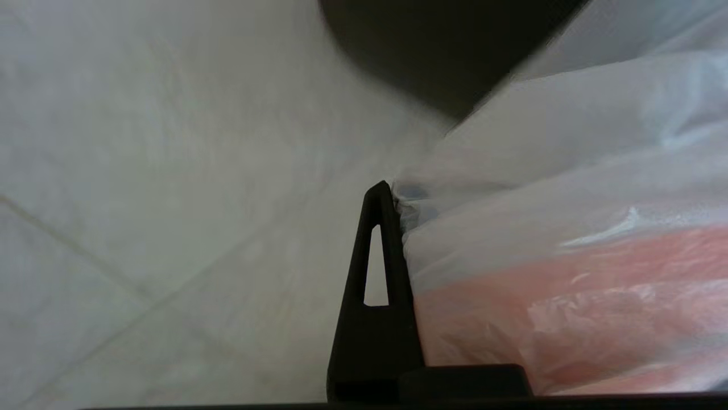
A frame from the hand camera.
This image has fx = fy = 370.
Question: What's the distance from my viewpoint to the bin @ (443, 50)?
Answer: I'd estimate 36.9 centimetres.

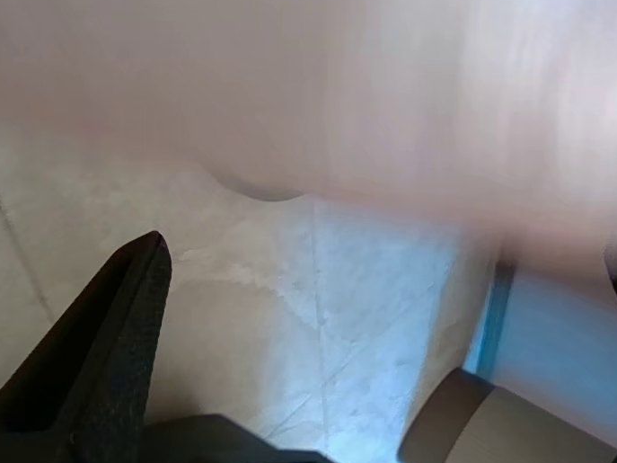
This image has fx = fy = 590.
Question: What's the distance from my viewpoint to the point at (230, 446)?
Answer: I'd estimate 51.3 centimetres.

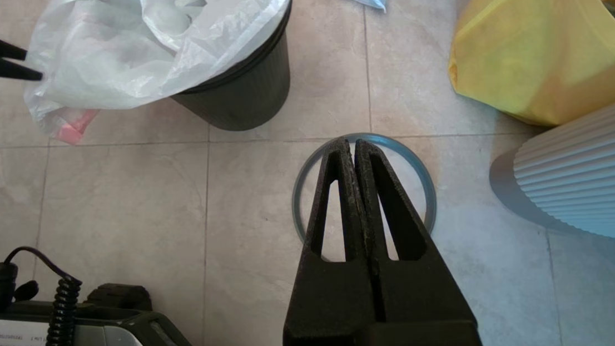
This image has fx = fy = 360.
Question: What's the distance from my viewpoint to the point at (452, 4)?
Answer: I'd estimate 66.6 centimetres.

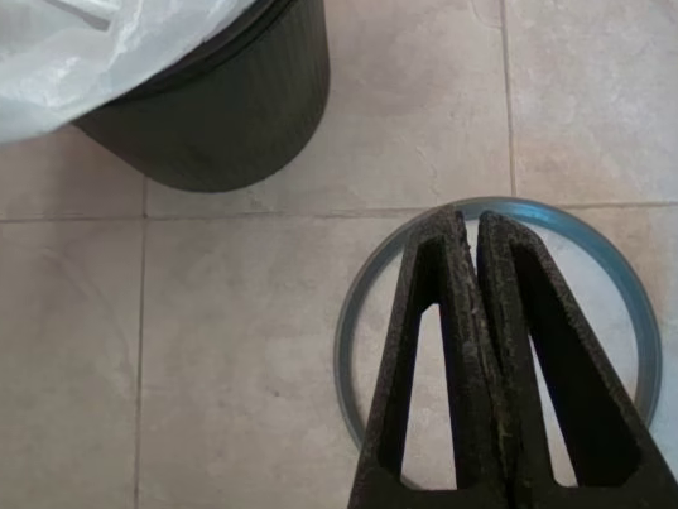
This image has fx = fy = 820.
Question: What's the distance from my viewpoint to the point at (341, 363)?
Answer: I'd estimate 63.4 centimetres.

